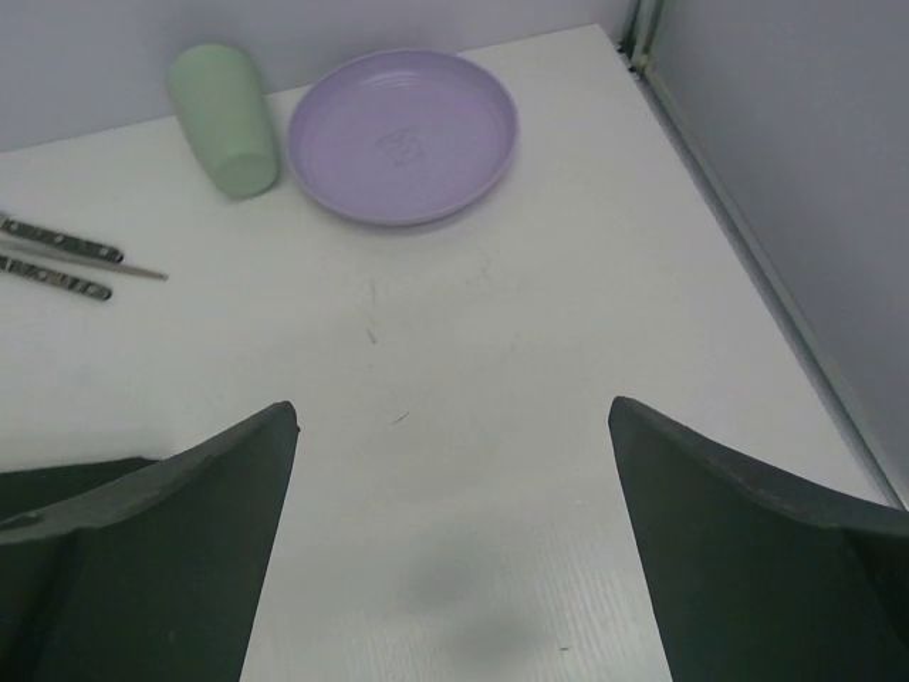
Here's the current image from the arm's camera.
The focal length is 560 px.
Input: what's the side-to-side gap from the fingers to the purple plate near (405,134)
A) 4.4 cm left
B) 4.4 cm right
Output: A
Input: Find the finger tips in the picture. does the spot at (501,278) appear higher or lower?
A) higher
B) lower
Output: A
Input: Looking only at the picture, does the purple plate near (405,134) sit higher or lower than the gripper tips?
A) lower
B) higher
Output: B
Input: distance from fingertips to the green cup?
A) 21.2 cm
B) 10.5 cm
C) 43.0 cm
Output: C
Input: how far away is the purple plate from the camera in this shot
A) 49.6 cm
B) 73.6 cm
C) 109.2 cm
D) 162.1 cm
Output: A
